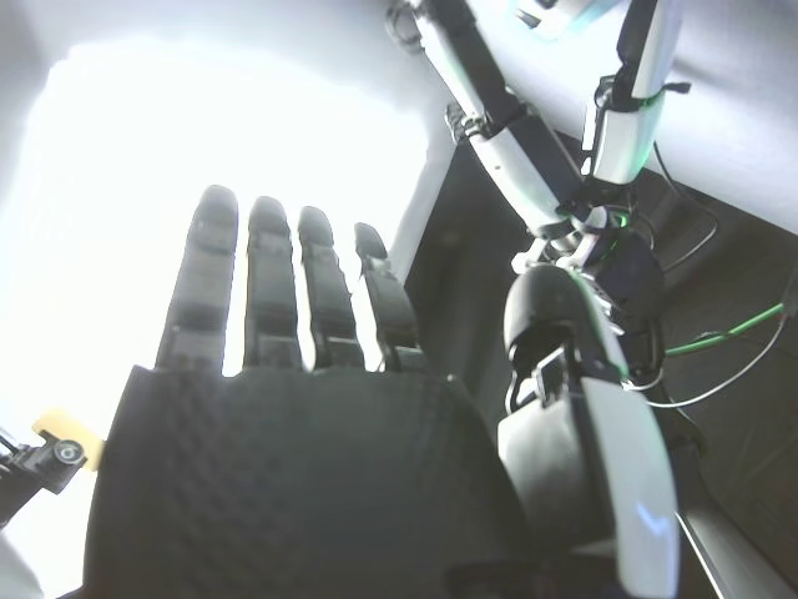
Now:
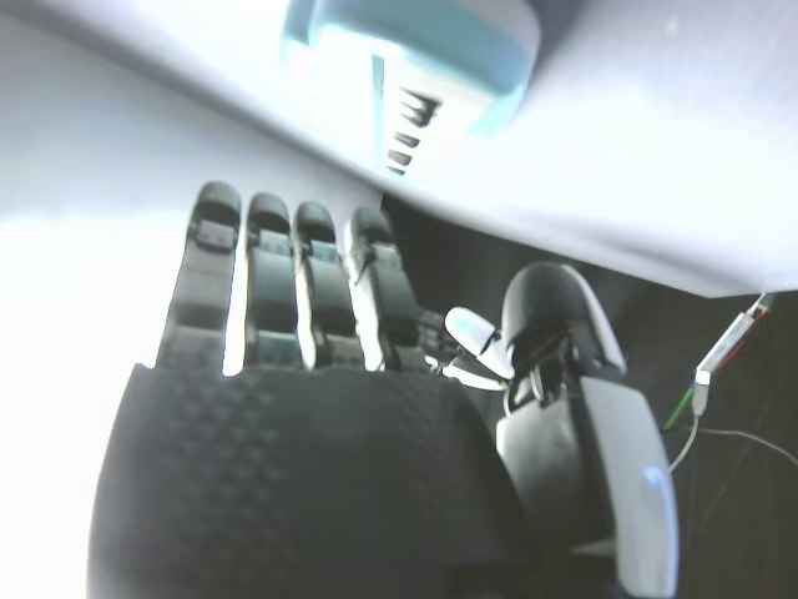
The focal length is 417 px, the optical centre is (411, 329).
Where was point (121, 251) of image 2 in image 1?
[230, 93]
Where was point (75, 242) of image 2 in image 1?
[189, 74]
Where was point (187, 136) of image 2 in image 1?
out of view
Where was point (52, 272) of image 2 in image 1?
[166, 103]
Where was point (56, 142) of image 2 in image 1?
out of view
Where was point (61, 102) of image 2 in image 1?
out of view
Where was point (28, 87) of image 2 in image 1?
out of view
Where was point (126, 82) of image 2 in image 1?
out of view
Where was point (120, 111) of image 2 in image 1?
out of view
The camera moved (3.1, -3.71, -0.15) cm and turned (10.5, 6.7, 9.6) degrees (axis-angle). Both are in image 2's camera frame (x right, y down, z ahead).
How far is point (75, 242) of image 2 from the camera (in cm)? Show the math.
Match in image 1: (189, 74)
Lens distortion: too large to triangulate
Depth by eye ≈ 32.5 cm
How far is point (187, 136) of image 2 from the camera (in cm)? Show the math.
Match in image 1: out of view, so can't triangulate
Depth by eye ≈ 38.3 cm
